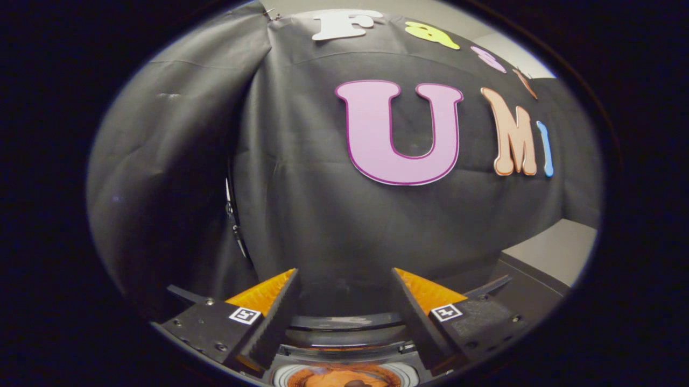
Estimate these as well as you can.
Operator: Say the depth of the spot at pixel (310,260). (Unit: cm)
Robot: 43.4
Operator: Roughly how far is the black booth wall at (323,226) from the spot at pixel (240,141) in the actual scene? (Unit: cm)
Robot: 29.4
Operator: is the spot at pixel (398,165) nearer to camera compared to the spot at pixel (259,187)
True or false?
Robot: false
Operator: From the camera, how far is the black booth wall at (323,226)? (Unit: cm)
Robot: 42.4
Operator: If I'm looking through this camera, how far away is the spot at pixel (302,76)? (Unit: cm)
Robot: 34.4
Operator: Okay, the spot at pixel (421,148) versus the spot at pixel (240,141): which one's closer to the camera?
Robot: spot at pixel (240,141)
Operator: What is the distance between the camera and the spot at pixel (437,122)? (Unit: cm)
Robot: 34.4
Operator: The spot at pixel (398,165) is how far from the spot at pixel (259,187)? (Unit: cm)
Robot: 30.7
